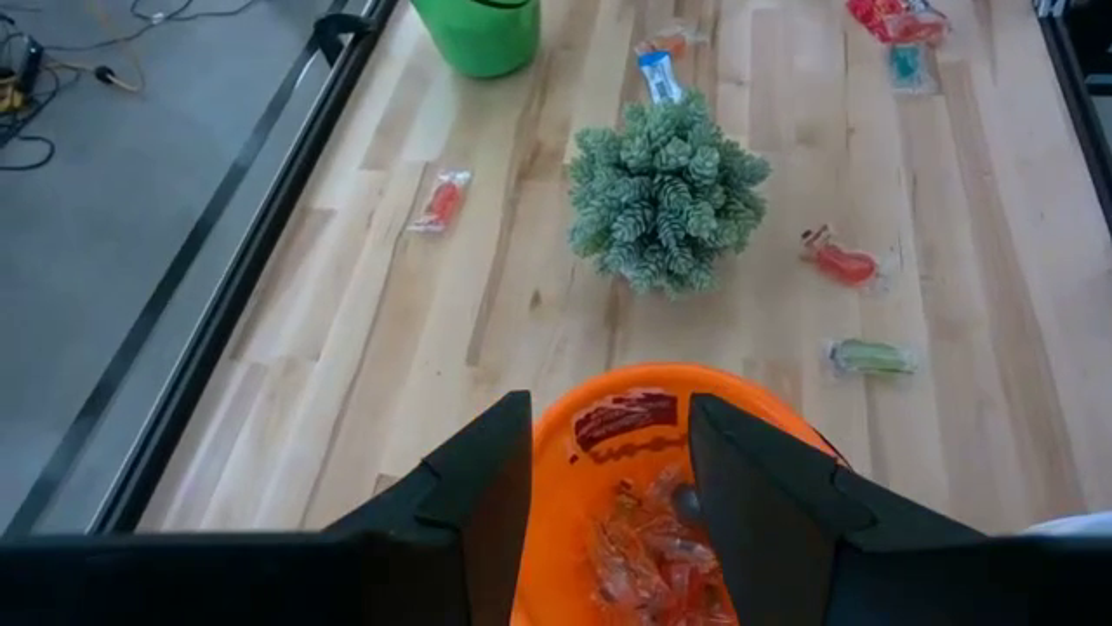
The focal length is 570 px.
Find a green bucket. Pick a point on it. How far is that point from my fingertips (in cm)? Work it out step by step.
Where the fingertips would meet: at (613, 417), depth ≈ 11.0 cm
Green bucket: at (483, 32), depth ≈ 56.0 cm
Ahead = object depth − fingertip depth = 56.0 − 11.0 = 45.0 cm
Right of the fingertips ≈ -8.7 cm
Down from the fingertips ≈ -30.5 cm
Straight-line distance = √(ahead² + right² + down²) = √(45.0² + (-8.7)² + (-30.5)²) = 55.1 cm
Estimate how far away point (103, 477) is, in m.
1.423
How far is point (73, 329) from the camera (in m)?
1.684
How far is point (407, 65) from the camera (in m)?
0.662
